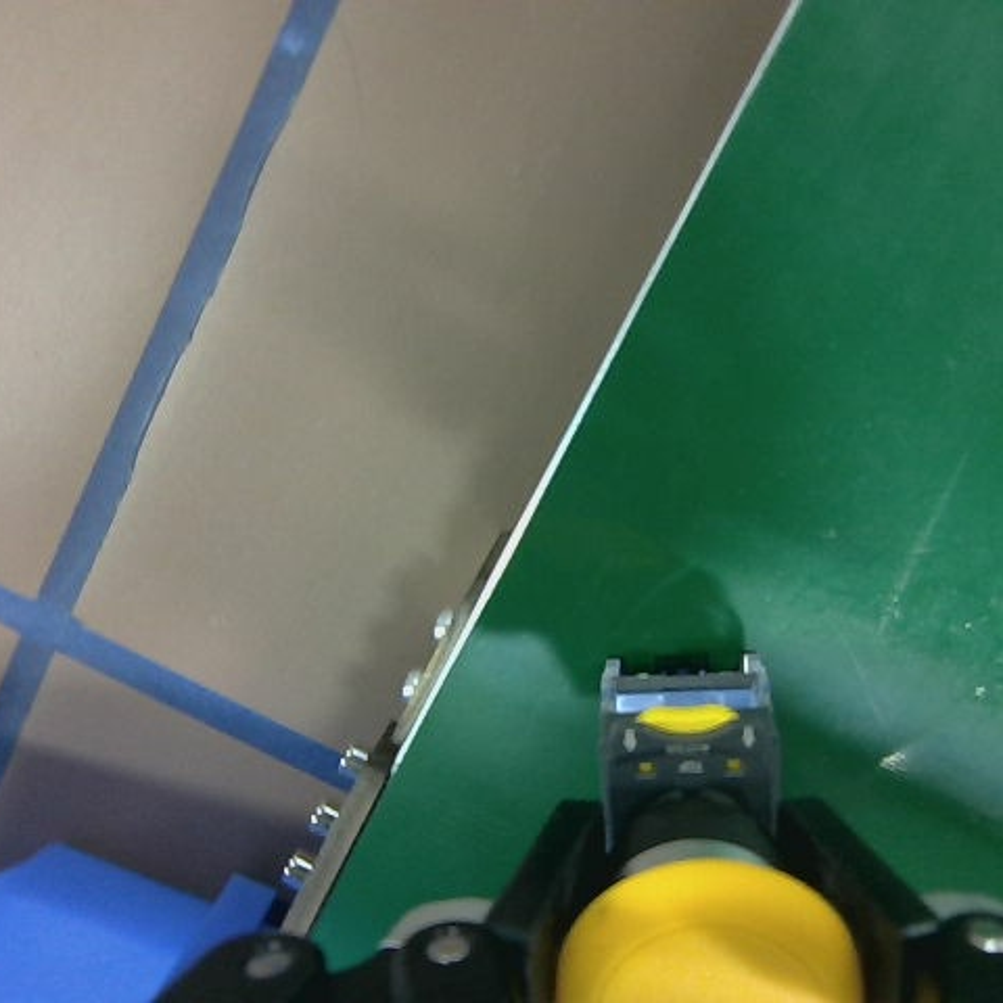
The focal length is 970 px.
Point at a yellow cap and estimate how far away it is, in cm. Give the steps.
Location: (715, 930)
Edges: (571, 930), (847, 930)
Size in pixels = 847 - 571 = 276 px
Real size ≈ 3.4 cm
Depth = focal length * real size / size in pixels = 970 * 3.4 / 276 = 11.9 cm
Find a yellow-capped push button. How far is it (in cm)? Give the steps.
Location: (701, 719)
Edges: (638, 722), (736, 718)
Size in pixels = sqrt((736 - 638)^2 + (722 - 718)^2) = 98 px
Real size ≈ 1.6 cm
Depth = focal length * real size / size in pixels = 970 * 1.6 / 98 = 15.8 cm
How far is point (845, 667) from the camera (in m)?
0.189
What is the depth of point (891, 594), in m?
0.186
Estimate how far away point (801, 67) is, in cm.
16.9
